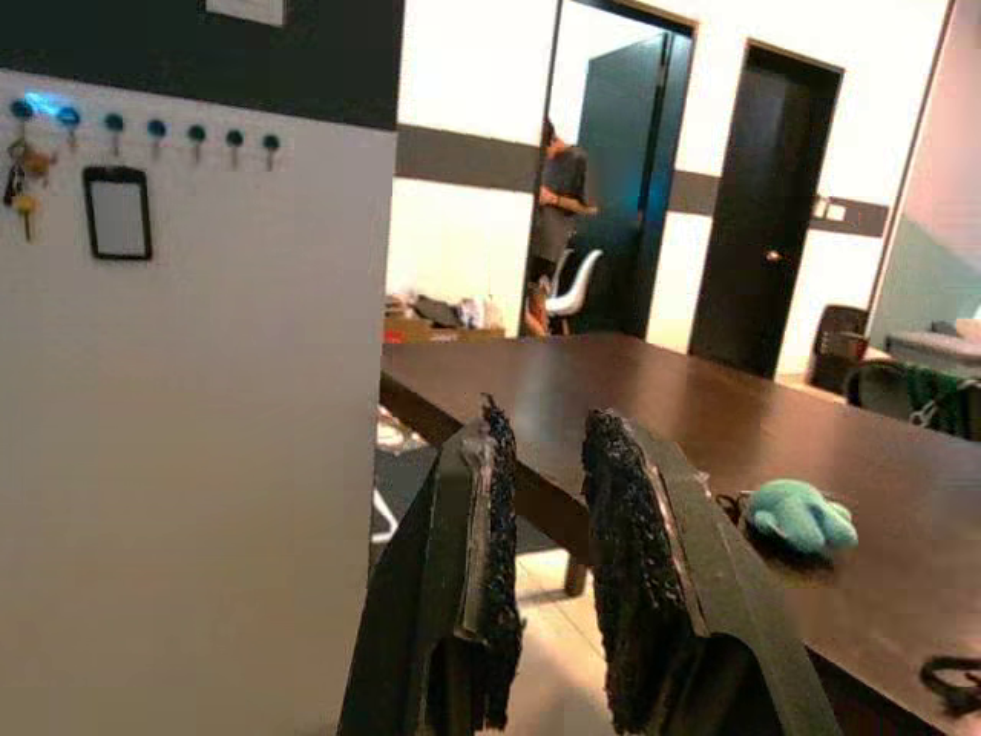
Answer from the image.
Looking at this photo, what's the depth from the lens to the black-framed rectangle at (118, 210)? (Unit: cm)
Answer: Around 62.1 cm.
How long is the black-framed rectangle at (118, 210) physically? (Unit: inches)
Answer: Around 3.7 in.
